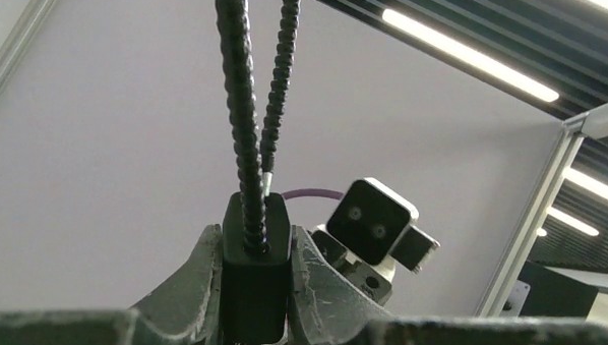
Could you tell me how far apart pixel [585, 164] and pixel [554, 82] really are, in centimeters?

About 125.6 cm.

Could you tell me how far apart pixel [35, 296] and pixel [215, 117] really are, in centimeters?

About 48.9 cm.

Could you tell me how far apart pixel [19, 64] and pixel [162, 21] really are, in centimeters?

About 30.5 cm.

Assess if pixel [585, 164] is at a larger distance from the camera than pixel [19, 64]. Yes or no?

Yes.

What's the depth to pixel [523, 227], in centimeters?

About 81.5 cm.

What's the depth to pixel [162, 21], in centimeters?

About 87.0 cm.

